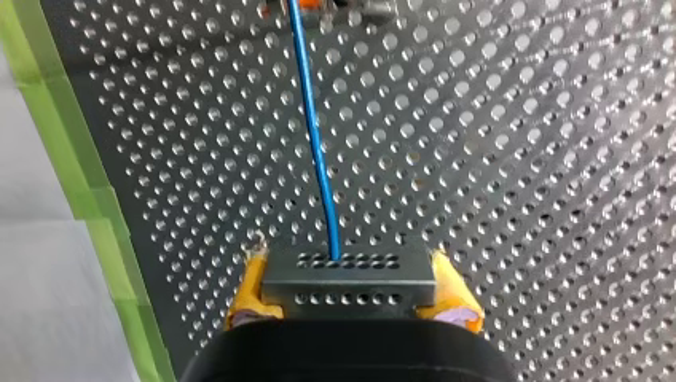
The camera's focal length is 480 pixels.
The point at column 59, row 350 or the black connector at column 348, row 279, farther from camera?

the point at column 59, row 350

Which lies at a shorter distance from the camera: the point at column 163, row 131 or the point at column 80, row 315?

the point at column 163, row 131

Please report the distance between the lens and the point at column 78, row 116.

around 391 millimeters

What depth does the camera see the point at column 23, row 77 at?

around 391 millimeters

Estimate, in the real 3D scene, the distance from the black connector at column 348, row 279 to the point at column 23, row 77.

around 401 millimeters

